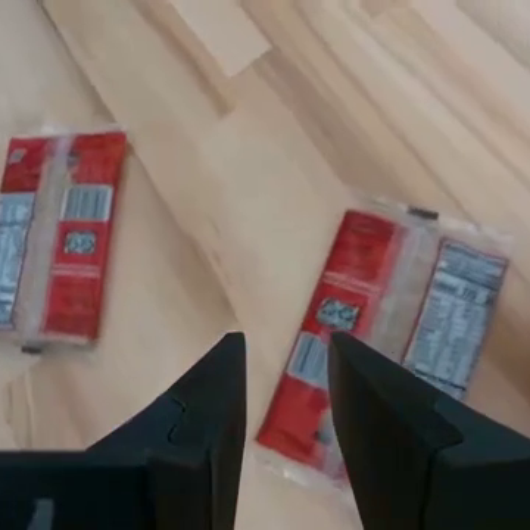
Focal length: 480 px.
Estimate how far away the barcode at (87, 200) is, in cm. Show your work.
Real span ≈ 2.8 cm
Edges: (87, 219), (88, 184)
Span in pixels = √((88 - 87)² + (219 - 184)²) = 35 px
Distance = focal length · real span / span in pixels = 480 · 2.8 / 35 = 38.4 cm
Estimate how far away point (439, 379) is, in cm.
27.8
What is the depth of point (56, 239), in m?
0.360
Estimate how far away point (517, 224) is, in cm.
30.0
